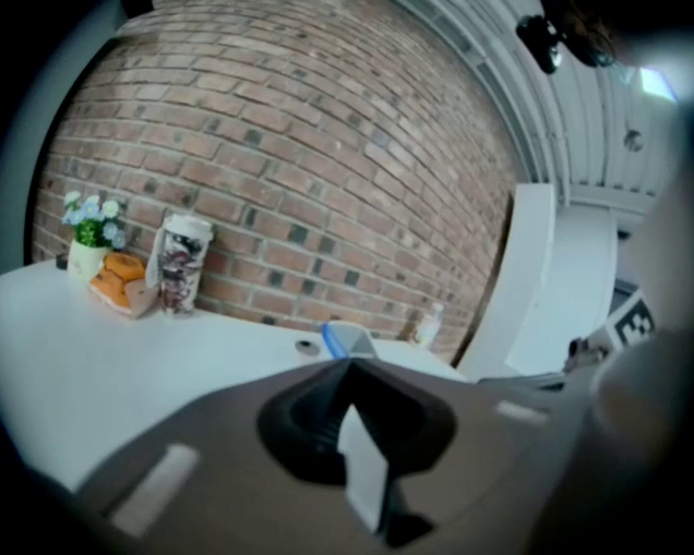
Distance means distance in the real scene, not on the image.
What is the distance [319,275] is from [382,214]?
0.247m

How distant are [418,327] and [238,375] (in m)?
0.553

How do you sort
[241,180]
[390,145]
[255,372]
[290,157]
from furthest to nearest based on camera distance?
[390,145] > [290,157] > [241,180] > [255,372]

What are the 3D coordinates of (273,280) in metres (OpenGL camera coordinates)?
(-0.175, -0.008, -0.372)

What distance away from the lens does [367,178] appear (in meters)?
0.399

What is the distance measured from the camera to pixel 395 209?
458mm

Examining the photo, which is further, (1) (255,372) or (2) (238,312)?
(2) (238,312)

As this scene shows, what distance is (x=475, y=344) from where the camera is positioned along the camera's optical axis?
0.812 metres

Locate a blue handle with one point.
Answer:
(331,338)

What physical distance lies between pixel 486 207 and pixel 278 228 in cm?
98.9

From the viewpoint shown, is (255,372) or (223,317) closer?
(255,372)

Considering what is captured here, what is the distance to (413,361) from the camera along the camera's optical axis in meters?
0.443

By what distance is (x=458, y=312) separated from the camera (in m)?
0.774

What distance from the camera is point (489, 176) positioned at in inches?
25.42

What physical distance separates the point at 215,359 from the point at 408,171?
0.656 m

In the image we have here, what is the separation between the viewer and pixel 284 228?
353mm

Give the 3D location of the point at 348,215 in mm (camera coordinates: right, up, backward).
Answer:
(4, 160, -406)

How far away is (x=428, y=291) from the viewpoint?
0.611 m
